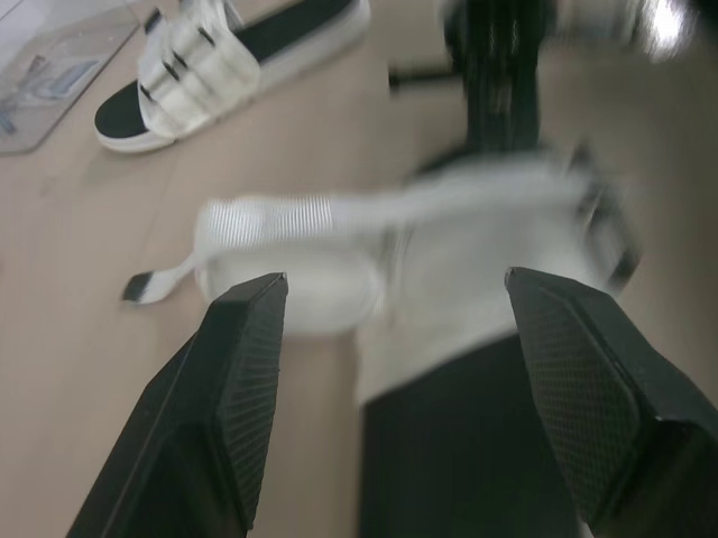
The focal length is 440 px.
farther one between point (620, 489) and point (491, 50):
point (491, 50)
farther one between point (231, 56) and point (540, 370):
point (231, 56)
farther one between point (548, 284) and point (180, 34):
point (180, 34)
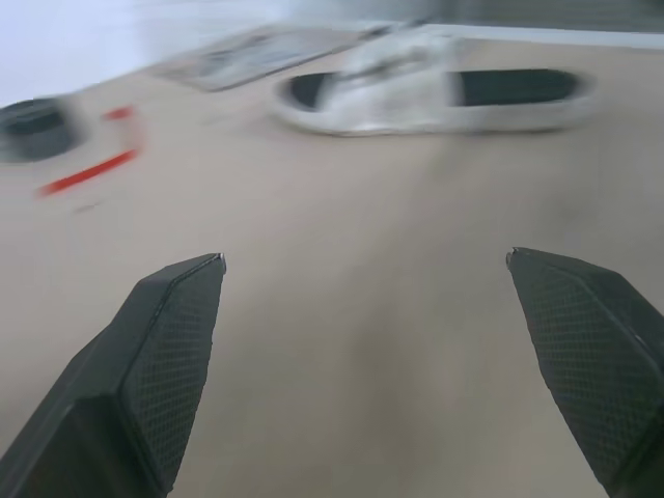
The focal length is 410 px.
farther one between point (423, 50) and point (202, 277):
point (423, 50)
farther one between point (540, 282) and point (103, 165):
point (103, 165)
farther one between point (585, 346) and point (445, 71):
point (445, 71)
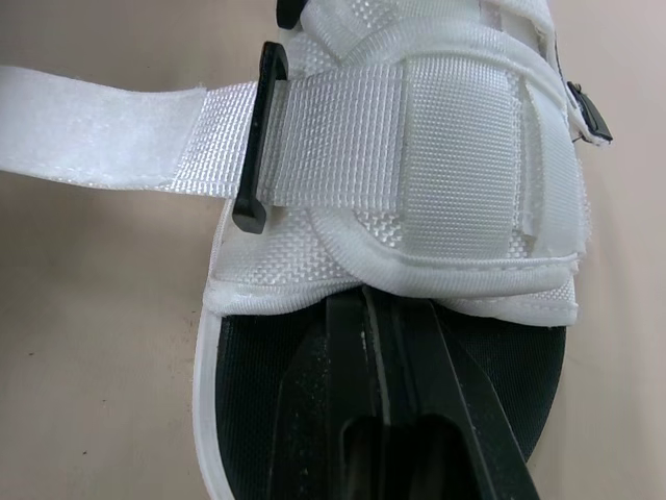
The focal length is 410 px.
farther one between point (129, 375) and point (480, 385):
point (129, 375)
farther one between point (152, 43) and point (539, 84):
point (152, 43)
